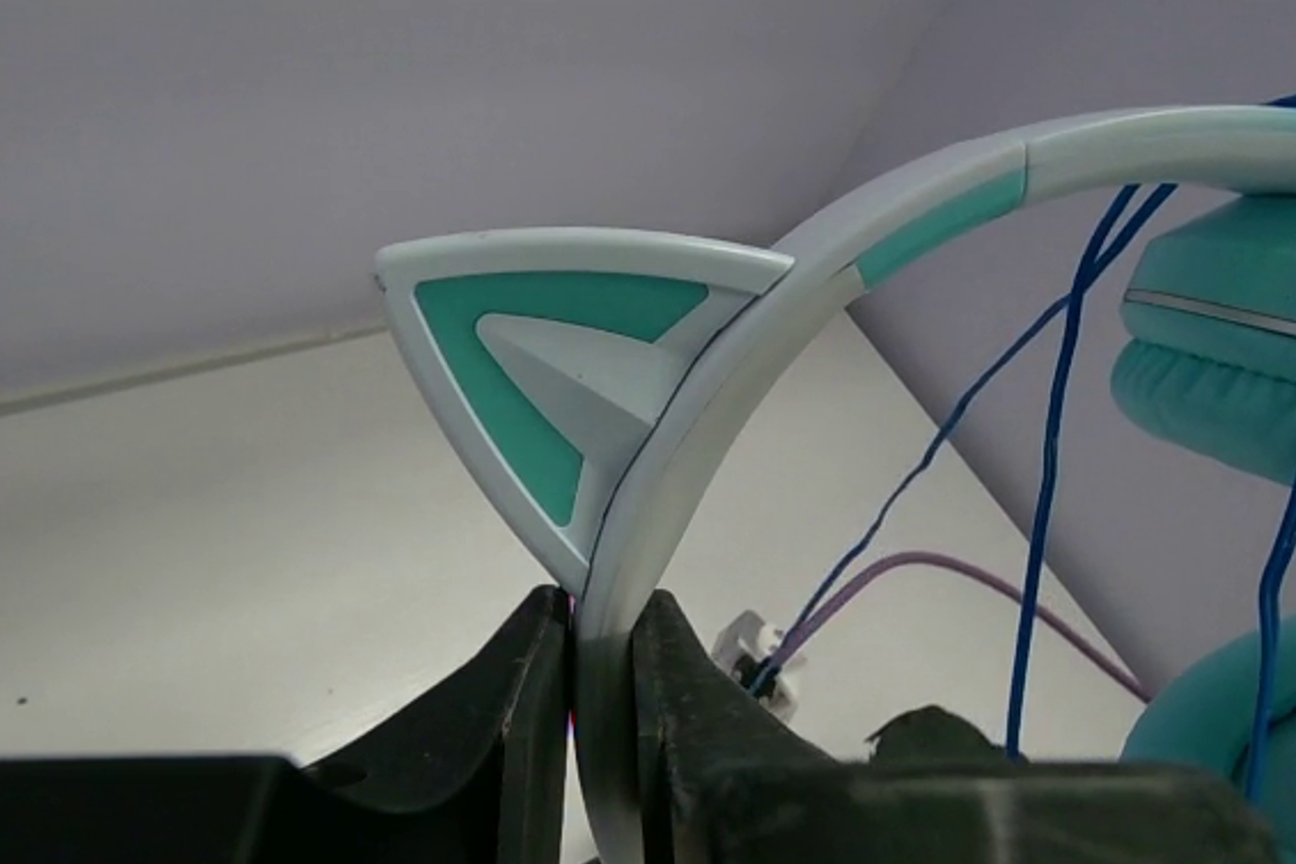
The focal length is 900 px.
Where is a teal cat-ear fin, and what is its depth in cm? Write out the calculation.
Location: (547, 342)
Edge pixels: (403, 245), (661, 411)
Apparent span = √((661 - 403)² + (411 - 245)²) = 307 px
Physical span ≈ 3.8 cm
Depth = focal length × physical span / apparent span = 900 × 3.8 / 307 = 11.1 cm
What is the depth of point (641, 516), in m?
0.119
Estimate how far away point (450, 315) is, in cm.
11.3
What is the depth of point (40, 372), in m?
0.646
